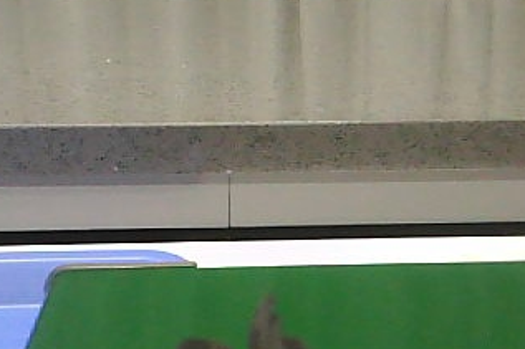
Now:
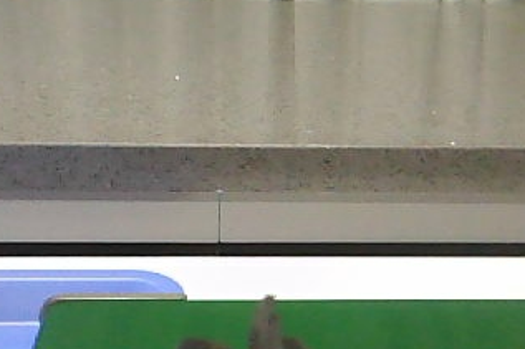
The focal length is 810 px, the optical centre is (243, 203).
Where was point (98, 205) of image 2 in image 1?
[105, 189]
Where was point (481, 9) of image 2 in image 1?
[489, 2]
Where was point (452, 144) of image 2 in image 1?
[466, 118]
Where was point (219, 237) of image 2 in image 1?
[228, 221]
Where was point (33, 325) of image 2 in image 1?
[40, 306]
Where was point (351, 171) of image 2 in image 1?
[363, 147]
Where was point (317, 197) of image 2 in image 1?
[328, 176]
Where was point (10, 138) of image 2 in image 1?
[14, 121]
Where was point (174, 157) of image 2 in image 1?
[181, 137]
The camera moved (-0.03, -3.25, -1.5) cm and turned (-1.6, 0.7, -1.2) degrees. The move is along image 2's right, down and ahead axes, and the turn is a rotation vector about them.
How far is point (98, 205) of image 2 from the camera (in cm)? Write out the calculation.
In image 1: (105, 189)
Lens distortion: small
Corrected for the turn = (105, 189) rotated by (1.6, -0.7, 1.2) degrees = (95, 163)
Disparity in y = 163 − 205 = -42 px
Pixels from centre = 163 − 203 = -40 px
Depth = (focal length × move down − pixels from centre × move ahead) / disparity = (810 × (-3.25) − (-40) × (-1.5)) / (-42) = (-2632.5 − 60) / (-42) = -2692.5 / (-42) = 64.1 cm
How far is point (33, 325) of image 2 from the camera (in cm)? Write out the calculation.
In image 1: (40, 306)
Lens distortion: small
Corrected for the turn = (40, 306) rotated by (1.6, -0.7, 1.2) degrees = (28, 279)
Disparity in y = 279 − 325 = -46 px
Pixels from centre = 279 − 203 = 76 px
Depth = (focal length × move down − pixels from centre × move ahead) / disparity = (810 × (-3.25) − 76 × (-1.5)) / (-46) = (-2632.5 − (-114)) / (-46) = -2518.5 / (-46) = 54.8 cm
